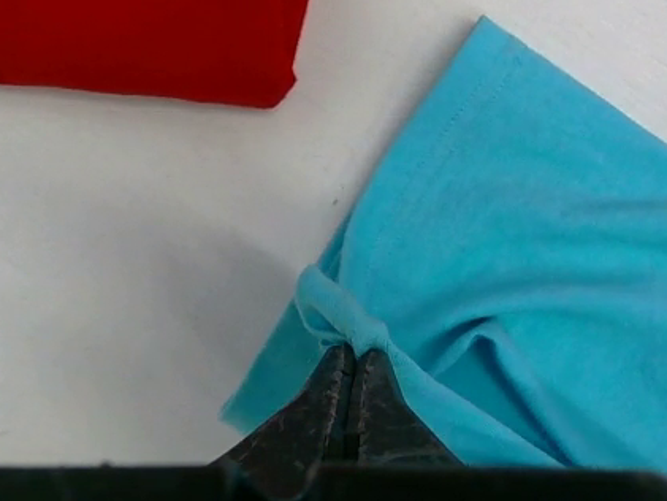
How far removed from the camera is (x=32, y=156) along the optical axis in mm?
219

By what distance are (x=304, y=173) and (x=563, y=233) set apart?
9.4 centimetres

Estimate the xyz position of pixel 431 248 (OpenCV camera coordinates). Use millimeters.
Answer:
(35, -1, 217)

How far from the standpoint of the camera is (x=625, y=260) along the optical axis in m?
0.22

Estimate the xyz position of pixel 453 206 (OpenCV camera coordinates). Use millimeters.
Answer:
(42, -15, 217)

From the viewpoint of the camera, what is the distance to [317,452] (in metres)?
0.08

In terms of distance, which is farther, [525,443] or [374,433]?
[525,443]

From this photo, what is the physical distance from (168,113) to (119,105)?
0.02 m

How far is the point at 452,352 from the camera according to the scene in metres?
0.21

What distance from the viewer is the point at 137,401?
0.21 metres

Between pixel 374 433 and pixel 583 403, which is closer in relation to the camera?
pixel 374 433

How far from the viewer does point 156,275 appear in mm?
217

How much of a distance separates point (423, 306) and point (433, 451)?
133mm

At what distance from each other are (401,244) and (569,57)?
9.0 cm

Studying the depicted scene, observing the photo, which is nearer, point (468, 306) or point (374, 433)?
point (374, 433)

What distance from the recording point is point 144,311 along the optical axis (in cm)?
21.6

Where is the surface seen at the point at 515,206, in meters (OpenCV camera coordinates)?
(0.065, -0.015, 0.218)

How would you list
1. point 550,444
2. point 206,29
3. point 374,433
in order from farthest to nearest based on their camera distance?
point 550,444, point 206,29, point 374,433

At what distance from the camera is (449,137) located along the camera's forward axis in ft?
0.71

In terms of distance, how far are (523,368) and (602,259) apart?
0.05 m

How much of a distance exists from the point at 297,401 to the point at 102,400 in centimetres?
13.1

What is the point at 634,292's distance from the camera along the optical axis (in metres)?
0.22

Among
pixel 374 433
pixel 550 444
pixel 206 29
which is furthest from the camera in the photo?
pixel 550 444
